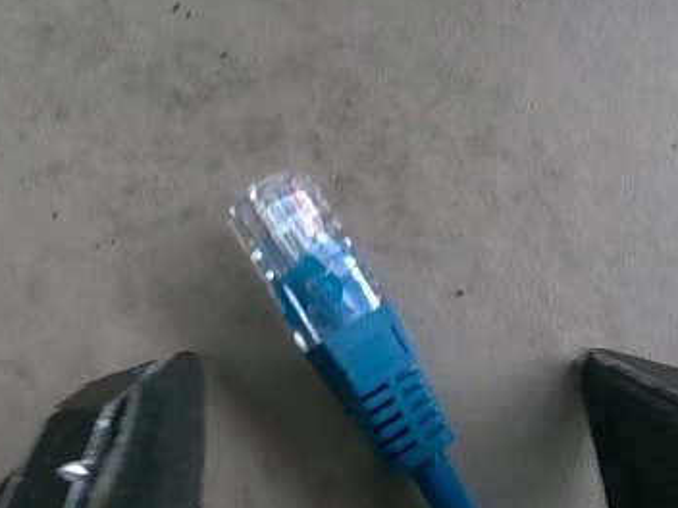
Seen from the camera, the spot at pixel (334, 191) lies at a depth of 11.3 centimetres.
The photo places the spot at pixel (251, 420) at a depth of 10.2 centimetres.
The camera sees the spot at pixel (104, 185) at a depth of 11.0 centimetres.
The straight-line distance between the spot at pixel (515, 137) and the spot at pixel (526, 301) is 2.5 centimetres.
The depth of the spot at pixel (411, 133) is 11.6 centimetres.
